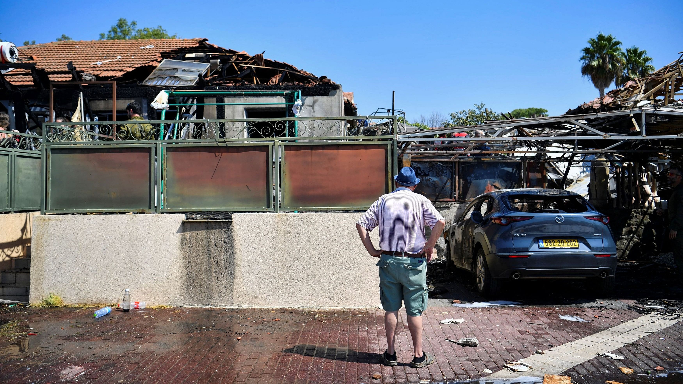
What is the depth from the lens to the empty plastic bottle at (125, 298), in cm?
678.9
